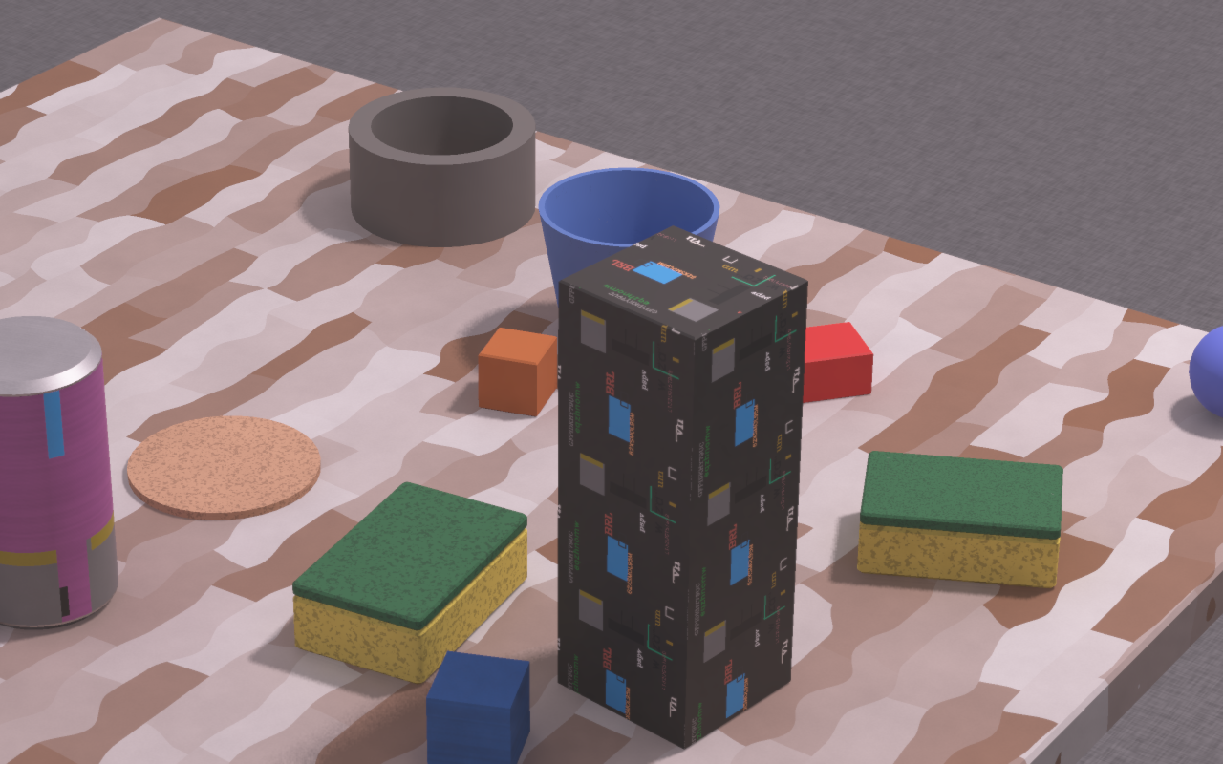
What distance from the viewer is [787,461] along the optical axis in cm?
133.6

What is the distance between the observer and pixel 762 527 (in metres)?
1.339

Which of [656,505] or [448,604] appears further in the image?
[448,604]

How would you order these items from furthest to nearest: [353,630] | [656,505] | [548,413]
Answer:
[548,413] > [353,630] > [656,505]

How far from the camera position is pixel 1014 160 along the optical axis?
362.7cm

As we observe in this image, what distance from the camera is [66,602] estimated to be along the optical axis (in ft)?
4.650

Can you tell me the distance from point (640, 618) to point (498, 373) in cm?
27.3

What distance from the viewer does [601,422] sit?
1313 mm

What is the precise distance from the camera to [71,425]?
138.1cm

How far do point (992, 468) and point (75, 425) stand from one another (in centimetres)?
41.0

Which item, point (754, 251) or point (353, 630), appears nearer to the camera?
point (353, 630)

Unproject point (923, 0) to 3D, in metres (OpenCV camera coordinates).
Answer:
(0.379, -0.463, 4.027)

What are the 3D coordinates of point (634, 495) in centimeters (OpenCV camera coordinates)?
(0.9, 4.5, 131.5)

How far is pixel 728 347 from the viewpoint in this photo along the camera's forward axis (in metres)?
1.277

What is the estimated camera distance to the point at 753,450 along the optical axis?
131.5 cm

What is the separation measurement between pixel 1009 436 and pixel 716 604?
0.295 metres

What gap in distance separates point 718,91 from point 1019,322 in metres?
2.124

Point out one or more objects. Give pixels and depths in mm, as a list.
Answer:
- block [517,371]: 1582 mm
